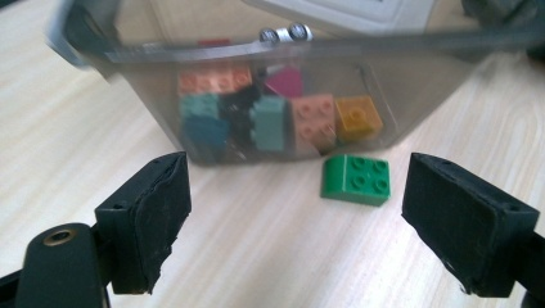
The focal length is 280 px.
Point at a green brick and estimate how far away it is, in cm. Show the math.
Location: (356, 180)
Edges: (323, 174), (389, 184)
Apparent size = √((389 - 323)² + (184 - 174)²) = 67 px
Actual size ≈ 5.0 cm
Distance from the camera = focal length × actual size / apparent size = 280 × 5.0 / 67 = 20.9 cm
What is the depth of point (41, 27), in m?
0.314
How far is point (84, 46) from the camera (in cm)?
11.2
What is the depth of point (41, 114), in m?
0.253
